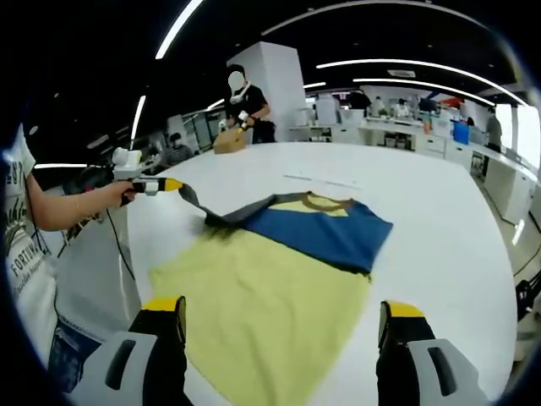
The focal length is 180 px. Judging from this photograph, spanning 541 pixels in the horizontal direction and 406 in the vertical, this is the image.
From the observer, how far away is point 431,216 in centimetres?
29.2

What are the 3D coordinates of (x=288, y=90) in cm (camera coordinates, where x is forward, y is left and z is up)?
(262.4, -17.2, 222.7)

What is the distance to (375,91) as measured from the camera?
4.135 metres

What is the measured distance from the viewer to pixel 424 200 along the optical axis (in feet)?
1.145

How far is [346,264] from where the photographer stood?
249mm

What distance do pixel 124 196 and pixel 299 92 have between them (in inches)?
137.21

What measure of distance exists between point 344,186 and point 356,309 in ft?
1.200

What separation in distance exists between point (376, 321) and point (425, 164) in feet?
2.337

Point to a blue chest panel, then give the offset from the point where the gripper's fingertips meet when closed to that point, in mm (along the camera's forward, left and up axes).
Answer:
(325, 232), offset (192, -74, 26)

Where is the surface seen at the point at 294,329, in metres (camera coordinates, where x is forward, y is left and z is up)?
(0.182, -0.019, -0.134)

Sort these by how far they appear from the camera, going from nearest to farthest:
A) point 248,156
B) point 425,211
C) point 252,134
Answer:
point 425,211
point 248,156
point 252,134

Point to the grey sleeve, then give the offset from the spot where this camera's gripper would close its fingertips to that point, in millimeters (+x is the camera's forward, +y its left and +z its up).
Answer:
(212, 216), offset (316, 183, 54)

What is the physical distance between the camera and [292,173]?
632 millimetres

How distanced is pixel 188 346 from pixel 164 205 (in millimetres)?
611

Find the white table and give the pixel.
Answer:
[440,254]

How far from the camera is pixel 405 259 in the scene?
23.0cm

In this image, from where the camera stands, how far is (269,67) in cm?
222.7

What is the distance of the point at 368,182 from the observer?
0.478m

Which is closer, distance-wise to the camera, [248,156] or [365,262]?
[365,262]

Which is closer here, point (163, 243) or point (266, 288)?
point (266, 288)

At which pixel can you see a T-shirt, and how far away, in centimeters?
(270, 288), 24.1 centimeters
